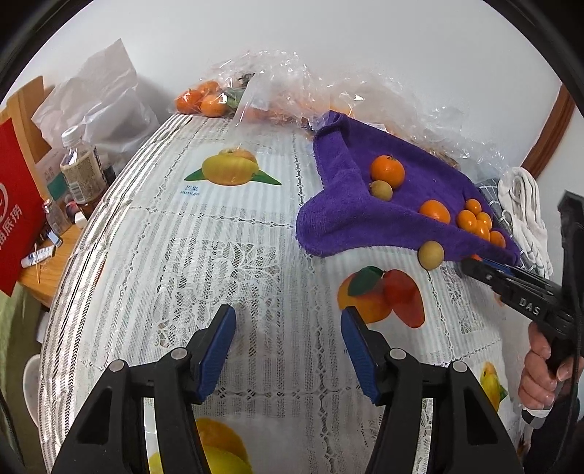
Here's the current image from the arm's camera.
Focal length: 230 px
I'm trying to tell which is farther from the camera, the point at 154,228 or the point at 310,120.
the point at 310,120
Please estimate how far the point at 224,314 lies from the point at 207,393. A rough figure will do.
roughly 0.04 m
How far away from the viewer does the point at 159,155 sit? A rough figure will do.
roughly 0.19 m
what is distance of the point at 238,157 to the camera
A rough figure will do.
roughly 0.21 m
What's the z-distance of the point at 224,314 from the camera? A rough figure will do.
roughly 0.10 m
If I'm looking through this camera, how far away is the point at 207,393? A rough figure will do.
roughly 0.06 m
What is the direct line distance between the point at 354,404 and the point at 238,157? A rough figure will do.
roughly 0.23 m
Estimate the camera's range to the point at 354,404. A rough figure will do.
roughly 0.11 m
